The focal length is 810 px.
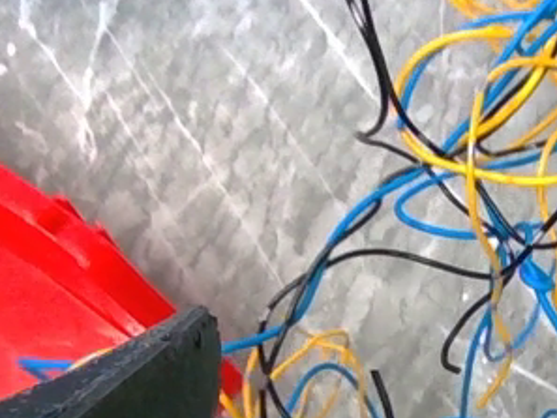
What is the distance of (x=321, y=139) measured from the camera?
338 mm

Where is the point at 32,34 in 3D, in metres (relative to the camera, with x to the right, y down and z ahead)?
(-0.101, -0.074, 0.376)

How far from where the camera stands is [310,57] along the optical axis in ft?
1.172

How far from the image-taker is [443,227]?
31.4cm

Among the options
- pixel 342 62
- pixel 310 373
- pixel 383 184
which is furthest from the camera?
pixel 342 62

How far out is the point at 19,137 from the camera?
352 mm

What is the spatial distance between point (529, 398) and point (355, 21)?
0.181m

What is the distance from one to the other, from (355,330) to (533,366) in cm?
6.7

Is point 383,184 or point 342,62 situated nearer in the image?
point 383,184

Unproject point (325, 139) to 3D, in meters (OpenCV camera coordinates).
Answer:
(0.020, -0.028, 0.337)

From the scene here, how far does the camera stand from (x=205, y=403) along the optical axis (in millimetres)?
143

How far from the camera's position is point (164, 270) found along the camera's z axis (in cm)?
31.9

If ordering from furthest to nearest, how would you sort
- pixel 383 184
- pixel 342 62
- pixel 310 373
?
pixel 342 62
pixel 383 184
pixel 310 373

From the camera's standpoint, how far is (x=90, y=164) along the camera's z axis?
34.3cm

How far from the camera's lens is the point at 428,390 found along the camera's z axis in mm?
286

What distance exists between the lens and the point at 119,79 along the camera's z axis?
361 mm

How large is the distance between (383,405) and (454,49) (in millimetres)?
160

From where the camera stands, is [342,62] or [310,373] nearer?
[310,373]

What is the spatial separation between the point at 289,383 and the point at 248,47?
14.9cm

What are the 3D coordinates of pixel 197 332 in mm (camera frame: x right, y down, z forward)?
(-13, 21, 140)

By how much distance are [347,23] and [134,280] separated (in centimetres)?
17.3

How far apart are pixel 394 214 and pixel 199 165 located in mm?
80

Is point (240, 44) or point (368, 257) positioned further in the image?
point (240, 44)
